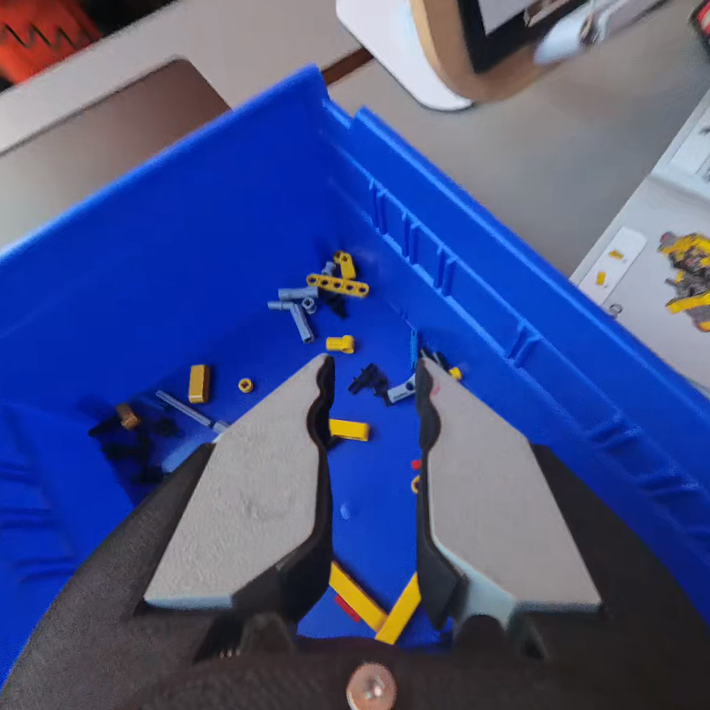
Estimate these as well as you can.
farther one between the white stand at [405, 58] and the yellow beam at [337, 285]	the white stand
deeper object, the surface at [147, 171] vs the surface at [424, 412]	the surface at [147, 171]
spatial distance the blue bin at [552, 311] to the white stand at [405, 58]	288 millimetres
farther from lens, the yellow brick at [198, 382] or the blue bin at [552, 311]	the yellow brick
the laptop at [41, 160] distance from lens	349 millimetres
